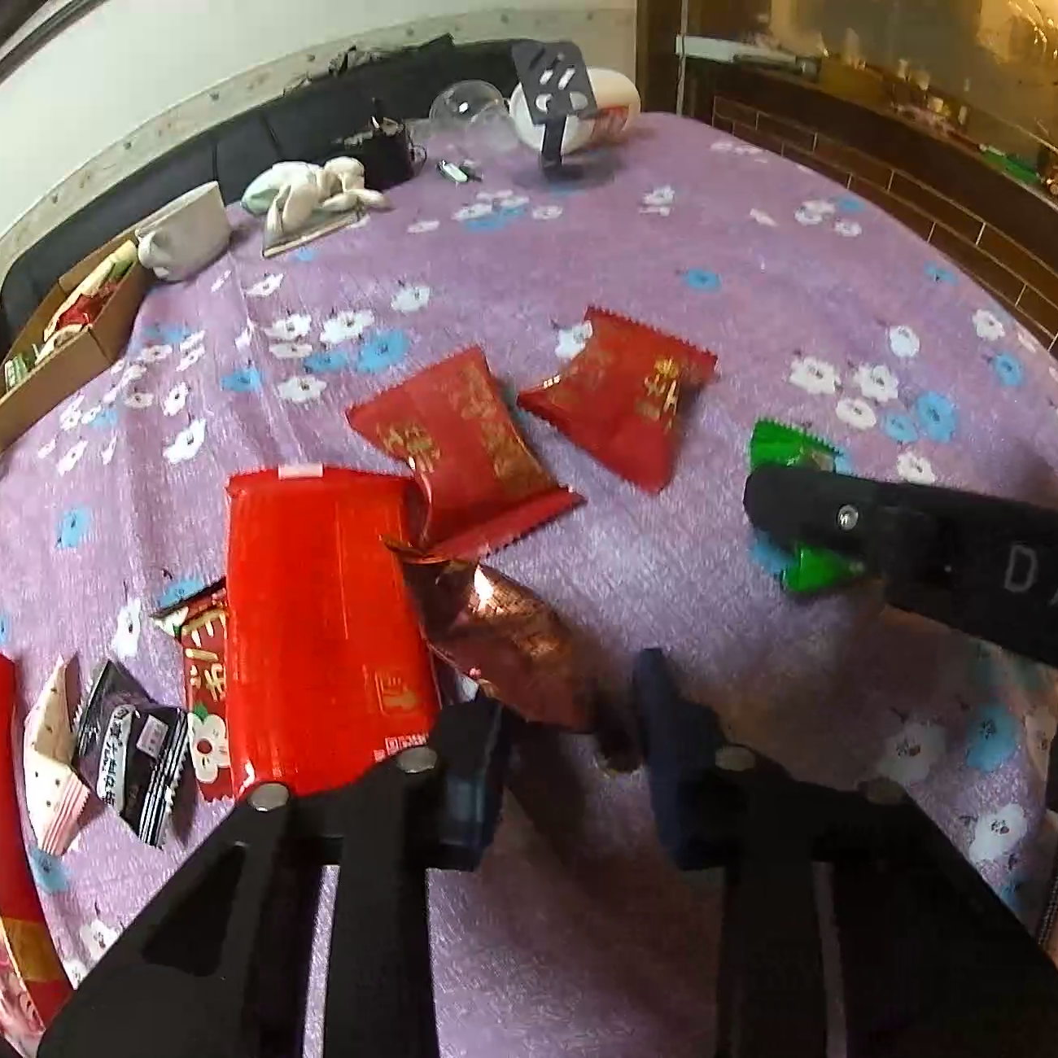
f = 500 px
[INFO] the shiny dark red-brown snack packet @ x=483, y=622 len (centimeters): 5.3
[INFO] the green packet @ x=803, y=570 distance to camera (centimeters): 11.7
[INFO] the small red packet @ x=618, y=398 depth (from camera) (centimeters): 14.8
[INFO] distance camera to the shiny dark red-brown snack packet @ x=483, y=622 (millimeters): 103
